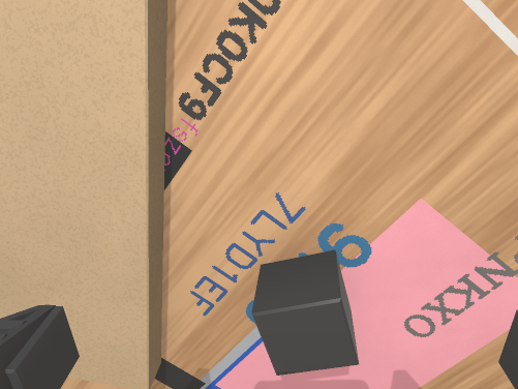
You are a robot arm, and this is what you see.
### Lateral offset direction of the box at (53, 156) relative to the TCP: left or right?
left

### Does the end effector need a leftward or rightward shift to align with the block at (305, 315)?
right

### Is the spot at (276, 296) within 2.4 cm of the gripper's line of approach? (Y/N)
N.

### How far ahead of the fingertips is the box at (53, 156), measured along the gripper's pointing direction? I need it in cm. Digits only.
8.8

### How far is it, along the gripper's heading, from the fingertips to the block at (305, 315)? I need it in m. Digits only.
0.065

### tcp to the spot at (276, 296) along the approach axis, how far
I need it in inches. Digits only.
3.0

